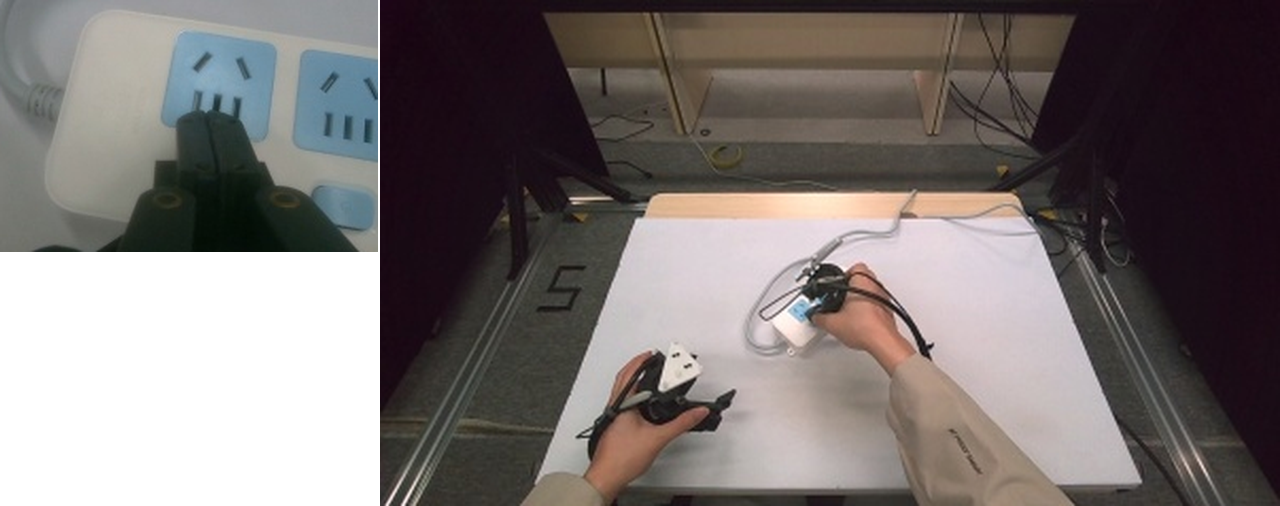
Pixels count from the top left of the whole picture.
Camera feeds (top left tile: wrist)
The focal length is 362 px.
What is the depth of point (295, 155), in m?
0.11
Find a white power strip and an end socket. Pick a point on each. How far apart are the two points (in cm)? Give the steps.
White power strip: at (113, 136), depth: about 11.6 cm
End socket: at (218, 90), depth: about 11.9 cm
Offset across the image: about 3.7 cm
Depth offset = 11.9 - 11.6 = 0.3 cm
Straight-line distance = sqrt(offset across the image^2 + depth offset^2) = sqrt(3.7^2 + 0.3^2) = 3.7 cm
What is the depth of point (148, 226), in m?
0.06
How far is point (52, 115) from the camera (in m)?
0.13
